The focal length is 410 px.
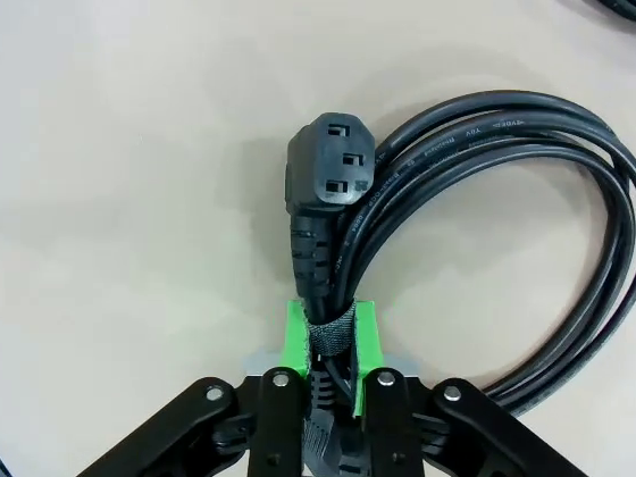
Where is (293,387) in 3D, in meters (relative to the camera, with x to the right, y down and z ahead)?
(-0.006, 0.039, 0.103)

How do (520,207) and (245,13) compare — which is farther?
(520,207)

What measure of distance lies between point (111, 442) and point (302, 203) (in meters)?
0.18

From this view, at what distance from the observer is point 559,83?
0.13 meters

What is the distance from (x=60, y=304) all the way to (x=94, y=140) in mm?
76

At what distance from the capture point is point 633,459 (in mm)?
217

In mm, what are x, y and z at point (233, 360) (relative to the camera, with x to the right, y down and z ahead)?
(-36, 52, 167)

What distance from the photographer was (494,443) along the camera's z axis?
84 mm

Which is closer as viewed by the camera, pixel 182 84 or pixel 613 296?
pixel 182 84

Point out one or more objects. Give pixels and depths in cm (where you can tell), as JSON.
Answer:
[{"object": "cable", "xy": [511, 151]}, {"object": "plug", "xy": [333, 173], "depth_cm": 11.3}]

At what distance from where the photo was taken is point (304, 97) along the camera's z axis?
132 mm

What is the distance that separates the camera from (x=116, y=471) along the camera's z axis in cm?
7.3

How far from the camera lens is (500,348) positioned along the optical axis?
0.17 metres

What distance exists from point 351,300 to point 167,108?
0.09m

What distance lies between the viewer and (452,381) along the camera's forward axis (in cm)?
10.6

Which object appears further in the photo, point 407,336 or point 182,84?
point 407,336

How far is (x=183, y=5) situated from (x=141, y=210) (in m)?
0.08

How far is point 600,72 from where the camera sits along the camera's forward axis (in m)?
0.13
